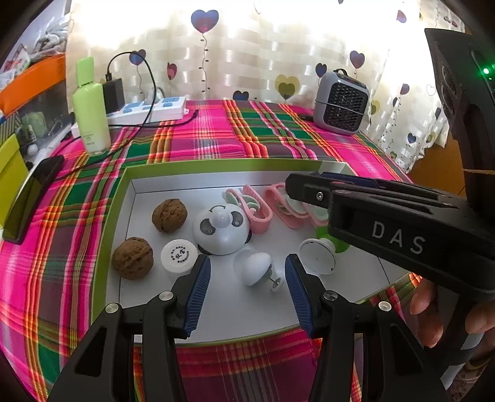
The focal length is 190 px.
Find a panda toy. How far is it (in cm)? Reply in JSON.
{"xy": [220, 230], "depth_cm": 13.8}
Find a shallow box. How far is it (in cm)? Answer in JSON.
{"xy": [114, 204], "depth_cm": 12.3}
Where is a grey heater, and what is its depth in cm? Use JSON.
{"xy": [340, 101], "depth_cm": 30.1}
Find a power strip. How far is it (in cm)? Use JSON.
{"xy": [170, 112], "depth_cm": 28.8}
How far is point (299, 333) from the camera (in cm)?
11.1
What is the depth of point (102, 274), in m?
0.091
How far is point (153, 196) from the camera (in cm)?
17.4
